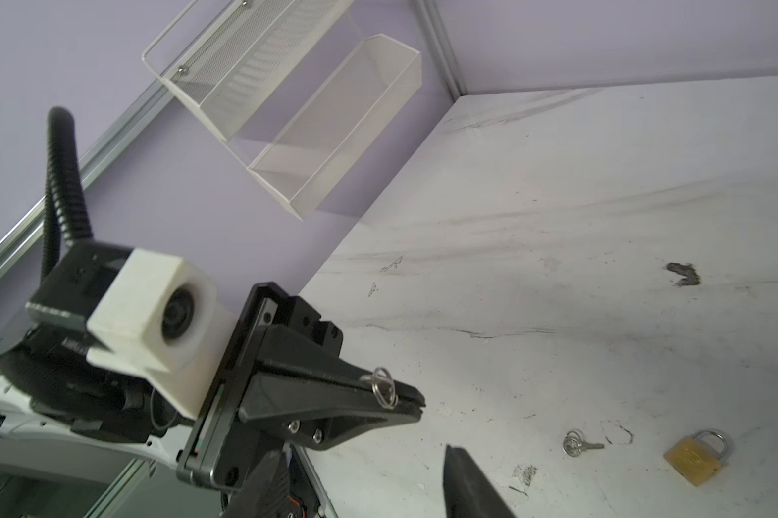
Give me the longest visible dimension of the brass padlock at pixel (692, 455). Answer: 4.6 cm
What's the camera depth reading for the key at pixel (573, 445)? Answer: 31.2 cm
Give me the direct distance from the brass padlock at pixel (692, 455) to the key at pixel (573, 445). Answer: 8.1 cm
